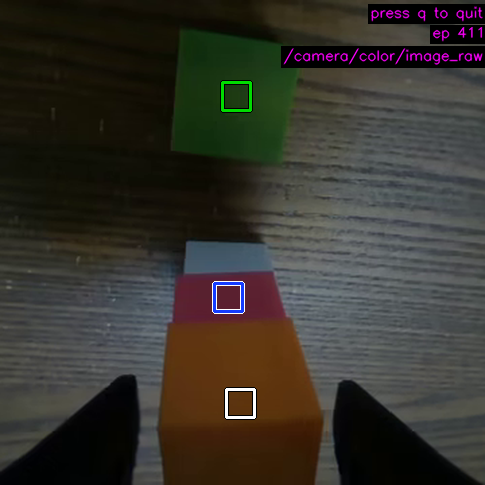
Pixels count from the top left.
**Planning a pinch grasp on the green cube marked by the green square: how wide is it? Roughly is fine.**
26 millimetres

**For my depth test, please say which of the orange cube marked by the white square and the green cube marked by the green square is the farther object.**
the green cube

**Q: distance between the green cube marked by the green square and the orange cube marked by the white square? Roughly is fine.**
63 millimetres

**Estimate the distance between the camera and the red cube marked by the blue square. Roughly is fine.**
104 millimetres

